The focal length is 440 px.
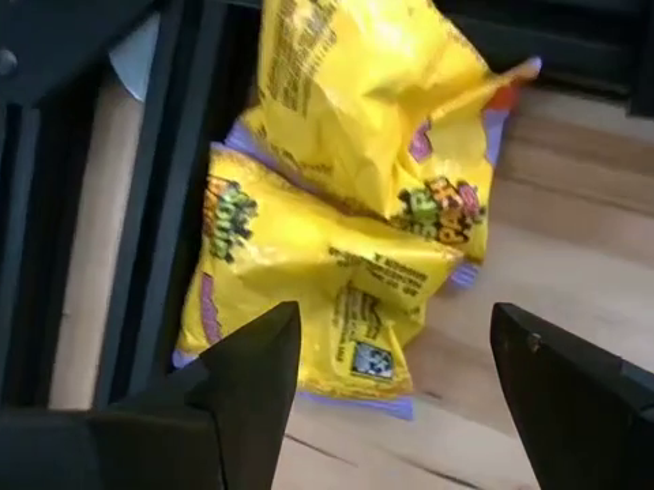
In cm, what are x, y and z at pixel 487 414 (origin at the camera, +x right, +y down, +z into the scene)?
(4.5, 4.8, 12.1)

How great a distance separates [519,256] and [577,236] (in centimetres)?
1.5

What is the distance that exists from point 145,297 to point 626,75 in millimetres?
138

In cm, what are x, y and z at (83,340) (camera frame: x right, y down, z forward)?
(-8.5, 3.4, 16.0)

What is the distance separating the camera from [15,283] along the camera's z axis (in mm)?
148

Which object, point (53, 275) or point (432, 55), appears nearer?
point (432, 55)

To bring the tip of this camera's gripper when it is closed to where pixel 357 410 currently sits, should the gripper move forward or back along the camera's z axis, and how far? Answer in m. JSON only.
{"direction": "forward", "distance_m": 0.025}

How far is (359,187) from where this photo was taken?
10.2cm

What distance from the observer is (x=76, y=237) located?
0.156 metres

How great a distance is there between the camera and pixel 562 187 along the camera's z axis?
0.108 m

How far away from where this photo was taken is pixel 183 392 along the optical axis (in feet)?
0.211

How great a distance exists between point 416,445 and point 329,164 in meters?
0.086

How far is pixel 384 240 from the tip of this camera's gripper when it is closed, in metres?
0.022

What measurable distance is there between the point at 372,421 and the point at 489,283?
54mm

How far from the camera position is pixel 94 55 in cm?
12.4

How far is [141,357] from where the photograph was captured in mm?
139

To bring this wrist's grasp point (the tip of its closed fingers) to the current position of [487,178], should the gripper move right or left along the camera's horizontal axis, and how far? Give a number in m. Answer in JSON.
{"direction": "right", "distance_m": 0.019}

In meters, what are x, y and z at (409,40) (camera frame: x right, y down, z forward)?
(0.017, -0.043, 0.091)

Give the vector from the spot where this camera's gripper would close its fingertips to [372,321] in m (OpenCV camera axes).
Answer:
(-0.006, 0.001, 0.009)

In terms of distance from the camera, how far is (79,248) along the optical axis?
156 millimetres

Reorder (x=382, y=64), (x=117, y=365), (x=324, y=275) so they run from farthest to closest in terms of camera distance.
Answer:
(x=117, y=365)
(x=324, y=275)
(x=382, y=64)

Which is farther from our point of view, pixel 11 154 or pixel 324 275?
pixel 11 154

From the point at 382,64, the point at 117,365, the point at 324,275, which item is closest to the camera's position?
the point at 382,64

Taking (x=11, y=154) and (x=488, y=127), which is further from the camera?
(x=11, y=154)

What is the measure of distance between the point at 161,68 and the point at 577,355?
11.9cm

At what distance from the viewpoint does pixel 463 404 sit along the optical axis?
0.122 meters

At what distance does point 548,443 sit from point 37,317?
0.159 m
